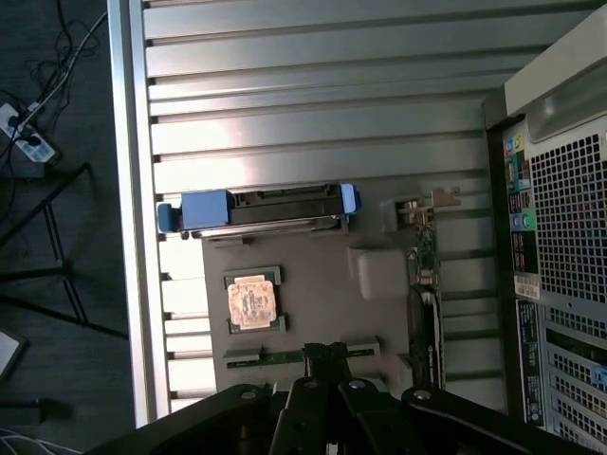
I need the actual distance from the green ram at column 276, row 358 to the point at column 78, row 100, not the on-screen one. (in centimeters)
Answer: around 125.8 cm
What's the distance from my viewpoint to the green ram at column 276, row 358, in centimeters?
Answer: around 34.6 cm
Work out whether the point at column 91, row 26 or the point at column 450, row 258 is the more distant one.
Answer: the point at column 91, row 26
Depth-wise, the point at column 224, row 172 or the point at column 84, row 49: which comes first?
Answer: the point at column 224, row 172
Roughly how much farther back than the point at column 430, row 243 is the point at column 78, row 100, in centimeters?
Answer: around 92.6 cm
